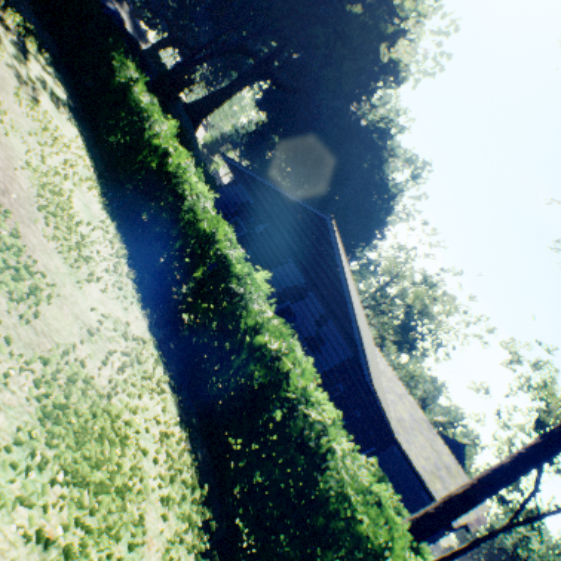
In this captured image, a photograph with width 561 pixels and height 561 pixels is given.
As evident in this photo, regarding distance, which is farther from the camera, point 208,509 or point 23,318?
point 208,509

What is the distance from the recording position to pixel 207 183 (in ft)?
107

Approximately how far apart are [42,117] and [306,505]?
9974 mm

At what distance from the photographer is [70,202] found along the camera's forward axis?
29.1ft

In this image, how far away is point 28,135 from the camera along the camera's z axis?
8.77 meters

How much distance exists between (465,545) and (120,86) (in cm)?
4071

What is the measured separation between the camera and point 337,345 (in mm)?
17731

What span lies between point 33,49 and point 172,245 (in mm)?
7926

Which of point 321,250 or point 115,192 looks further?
point 321,250

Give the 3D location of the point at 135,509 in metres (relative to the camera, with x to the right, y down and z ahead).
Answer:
(-1.79, 2.77, 5.75)

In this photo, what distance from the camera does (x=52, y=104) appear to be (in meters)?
11.9

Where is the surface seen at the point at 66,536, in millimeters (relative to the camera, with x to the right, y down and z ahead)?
(-1943, 2290, 4173)

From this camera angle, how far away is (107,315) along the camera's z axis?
25.4ft

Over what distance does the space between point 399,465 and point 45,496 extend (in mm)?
57461

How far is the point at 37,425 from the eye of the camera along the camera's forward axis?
4.52 m

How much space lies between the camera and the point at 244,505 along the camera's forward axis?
8.92 meters

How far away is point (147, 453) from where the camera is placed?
644 centimetres

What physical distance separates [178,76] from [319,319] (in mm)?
20491

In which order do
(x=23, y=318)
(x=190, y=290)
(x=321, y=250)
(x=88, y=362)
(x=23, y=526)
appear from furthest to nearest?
(x=321, y=250) → (x=190, y=290) → (x=88, y=362) → (x=23, y=318) → (x=23, y=526)

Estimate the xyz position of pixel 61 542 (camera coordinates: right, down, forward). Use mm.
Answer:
(-1930, 2281, 4060)

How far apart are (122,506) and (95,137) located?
12.9m

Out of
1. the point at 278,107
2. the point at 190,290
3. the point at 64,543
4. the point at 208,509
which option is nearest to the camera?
the point at 64,543

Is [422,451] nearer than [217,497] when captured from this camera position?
No
